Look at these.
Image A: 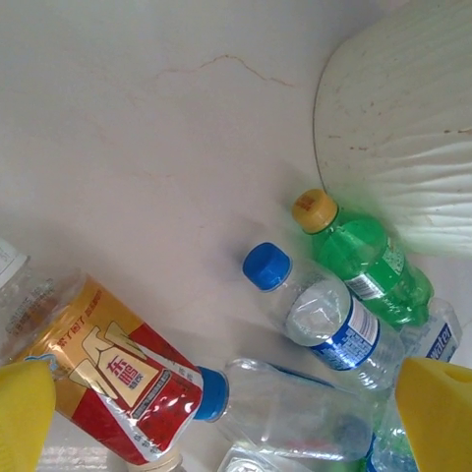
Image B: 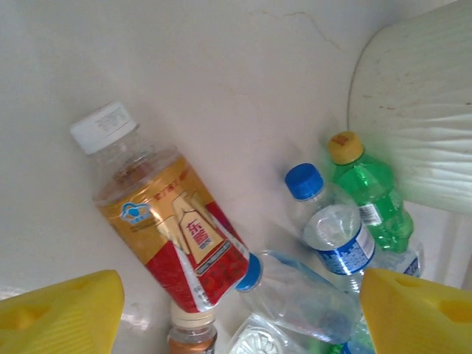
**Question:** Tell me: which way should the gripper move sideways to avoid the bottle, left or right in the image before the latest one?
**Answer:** left

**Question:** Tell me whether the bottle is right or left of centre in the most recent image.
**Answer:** right

